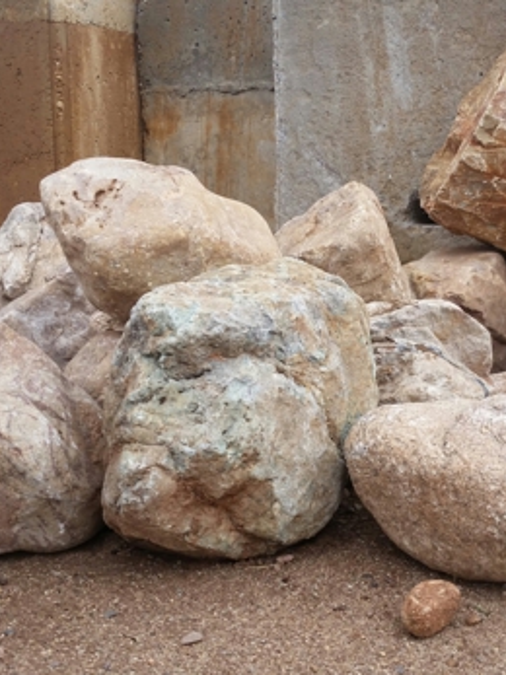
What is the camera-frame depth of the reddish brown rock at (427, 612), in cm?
213.1
